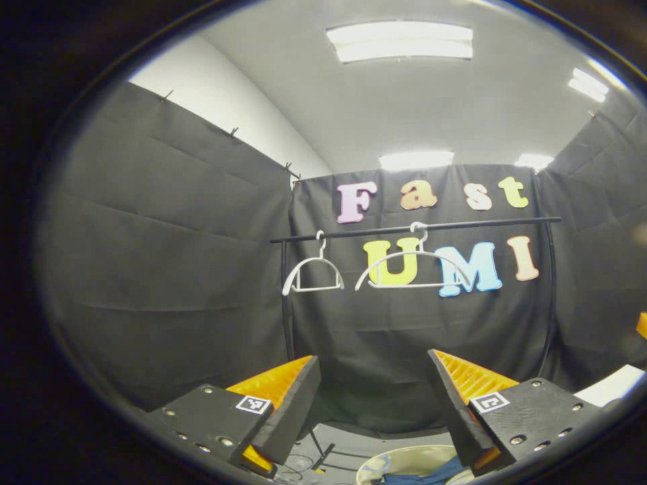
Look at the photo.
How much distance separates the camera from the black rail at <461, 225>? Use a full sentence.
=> Along the camera's viewing axis, the black rail at <461, 225> is 0.512 metres out.
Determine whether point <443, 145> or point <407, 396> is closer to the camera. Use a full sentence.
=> In this photo, of point <443, 145> and point <407, 396>, the one closer to the camera is point <407, 396>.
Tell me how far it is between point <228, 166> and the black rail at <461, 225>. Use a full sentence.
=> The vector from point <228, 166> to the black rail at <461, 225> has a length of 1.263 metres.
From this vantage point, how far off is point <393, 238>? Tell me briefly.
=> The distance from the camera to point <393, 238> is 1.222 metres.
